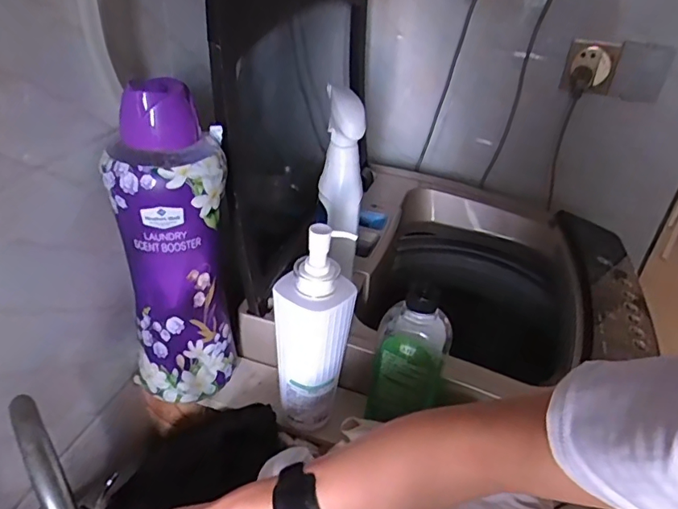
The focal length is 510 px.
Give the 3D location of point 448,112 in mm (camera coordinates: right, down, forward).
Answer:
(249, -324, 1165)

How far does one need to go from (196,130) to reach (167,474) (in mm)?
383

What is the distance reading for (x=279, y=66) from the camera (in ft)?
3.401

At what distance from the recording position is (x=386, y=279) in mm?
1011

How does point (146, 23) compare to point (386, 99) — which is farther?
point (386, 99)

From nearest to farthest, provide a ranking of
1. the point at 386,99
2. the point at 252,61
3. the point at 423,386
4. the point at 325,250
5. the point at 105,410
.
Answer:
the point at 325,250 < the point at 423,386 < the point at 105,410 < the point at 252,61 < the point at 386,99

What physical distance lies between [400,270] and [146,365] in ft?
1.849

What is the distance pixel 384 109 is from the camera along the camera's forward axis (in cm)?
123.3

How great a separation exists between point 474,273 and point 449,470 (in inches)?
29.10

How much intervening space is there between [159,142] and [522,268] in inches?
30.90

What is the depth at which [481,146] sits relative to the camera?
4.099ft

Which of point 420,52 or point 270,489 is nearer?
point 270,489

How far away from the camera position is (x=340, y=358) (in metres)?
0.535

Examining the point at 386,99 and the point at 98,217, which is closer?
the point at 98,217

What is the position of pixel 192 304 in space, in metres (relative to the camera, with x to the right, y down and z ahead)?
(-0.152, 0.052, 0.531)

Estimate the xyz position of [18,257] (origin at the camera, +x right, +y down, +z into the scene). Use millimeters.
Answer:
(-267, 2, 425)

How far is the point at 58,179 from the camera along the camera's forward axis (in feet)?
1.467

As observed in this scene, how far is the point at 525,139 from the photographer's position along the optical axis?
45.84 inches

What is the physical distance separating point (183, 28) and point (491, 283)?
0.769 meters

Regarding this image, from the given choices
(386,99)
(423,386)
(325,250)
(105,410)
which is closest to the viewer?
(325,250)

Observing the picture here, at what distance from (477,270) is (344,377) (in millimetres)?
511

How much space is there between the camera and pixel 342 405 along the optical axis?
62.2cm

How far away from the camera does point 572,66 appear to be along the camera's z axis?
101.2 cm
